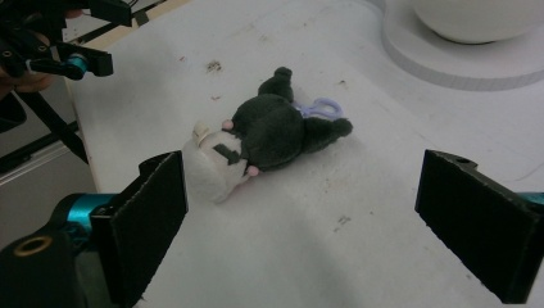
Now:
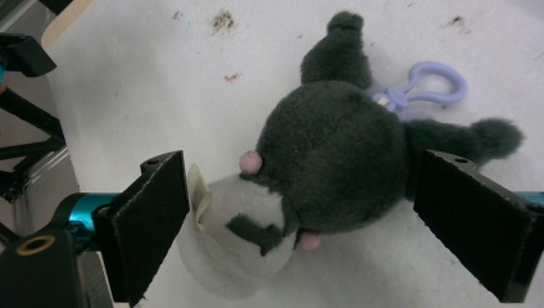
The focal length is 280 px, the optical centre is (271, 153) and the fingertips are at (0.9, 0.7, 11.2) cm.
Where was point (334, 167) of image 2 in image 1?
[267, 126]
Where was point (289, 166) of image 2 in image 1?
[246, 125]
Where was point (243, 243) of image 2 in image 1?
[220, 156]
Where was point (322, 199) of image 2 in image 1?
[261, 140]
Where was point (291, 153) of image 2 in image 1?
[248, 119]
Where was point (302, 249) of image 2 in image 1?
[248, 176]
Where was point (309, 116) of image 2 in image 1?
[258, 104]
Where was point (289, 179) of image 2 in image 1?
[246, 131]
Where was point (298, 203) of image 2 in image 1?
[249, 144]
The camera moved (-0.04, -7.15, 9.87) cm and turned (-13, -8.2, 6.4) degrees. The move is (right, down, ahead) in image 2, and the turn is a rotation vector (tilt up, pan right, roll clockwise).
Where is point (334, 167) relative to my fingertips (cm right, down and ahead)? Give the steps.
Same point in image 1: (267, 126)
Lens distortion: small
With the camera's turn undone = (267, 126) rotated by (13, 8.2, -6.4) degrees = (301, 57)
Shift in y = 57 - 167 = -110 px
Pixels from centre = 57 - 153 = -96 px
Depth = (focal length · move down - pixels from centre · move ahead) / shift = (280 · (-7.15) - (-96) · 9.87) / (-110) = (-2002 - (-947.52)) / (-110) = -1054.48 / (-110) = 9.6 cm
Right of the camera = (x - centre x) · depth / focal length = (334 - 271) · 9.6 / 280 = 2.2 cm
Down from the camera = (y - centre y) · depth / focal length = (167 - 153) · 9.6 / 280 = 0.5 cm
Offset = (right, down, depth) - fingertips = (2.2, 0.5, 9.6) - (0.9, 0.7, 11.2) = (1.3, -0.2, -1.6) cm
Is that point where the fingertips would close? yes
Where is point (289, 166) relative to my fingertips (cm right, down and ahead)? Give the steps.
Same point in image 1: (246, 125)
Lens distortion: small
With the camera's turn undone = (246, 125) rotated by (13, 8.2, -6.4) degrees = (279, 59)
Shift in y = 59 - 166 = -107 px
Pixels from centre = 59 - 153 = -94 px
Depth = (focal length · move down - pixels from centre · move ahead) / shift = (280 · (-7.15) - (-94) · 9.87) / (-107) = (-2002 - (-927.78)) / (-107) = -1074.22 / (-107) = 10.0 cm
Right of the camera = (x - centre x) · depth / focal length = (289 - 271) · 10.0 / 280 = 0.6 cm
Down from the camera = (y - centre y) · depth / focal length = (166 - 153) · 10.0 / 280 = 0.5 cm
Offset = (right, down, depth) - fingertips = (0.6, 0.5, 10.0) - (0.9, 0.7, 11.2) = (-0.3, -0.2, -1.2) cm
Is that point where the fingertips would close? yes
